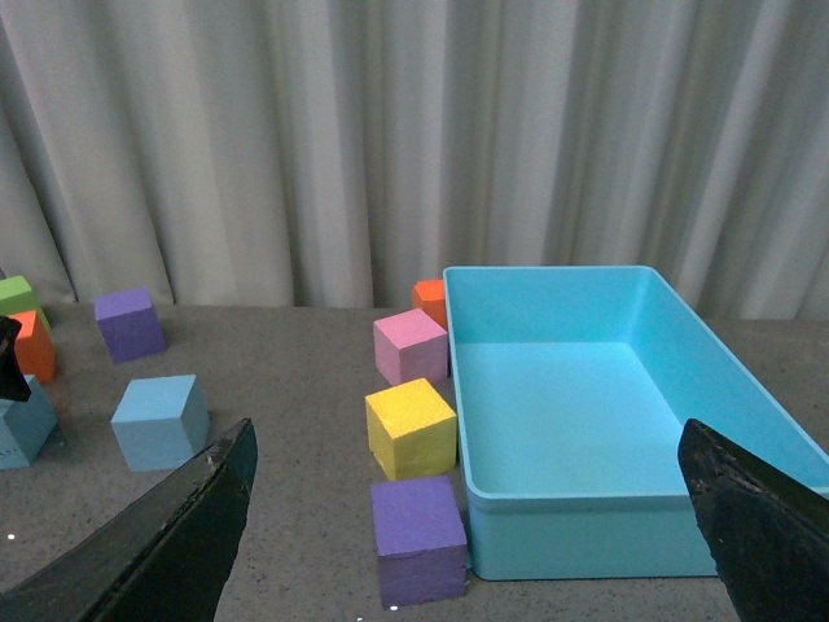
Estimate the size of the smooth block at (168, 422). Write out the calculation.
Physical size ≈ 8.3 cm
Endpoints: (113, 427), (209, 419)
Size in pixels = √((209 - 113)² + (427 - 419)²) = 96 px
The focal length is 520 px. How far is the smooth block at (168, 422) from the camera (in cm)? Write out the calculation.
Depth = focal length × physical size / size in pixels = 520 × 8.3 / 96 = 45.0 cm
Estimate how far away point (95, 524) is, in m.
0.41
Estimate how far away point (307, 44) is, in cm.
56.6
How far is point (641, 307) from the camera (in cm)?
60.5
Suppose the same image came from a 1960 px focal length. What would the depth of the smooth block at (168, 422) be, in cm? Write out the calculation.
Depth = focal length × physical size / size in pixels = 1960 × 8.3 / 96 = 169.5 cm
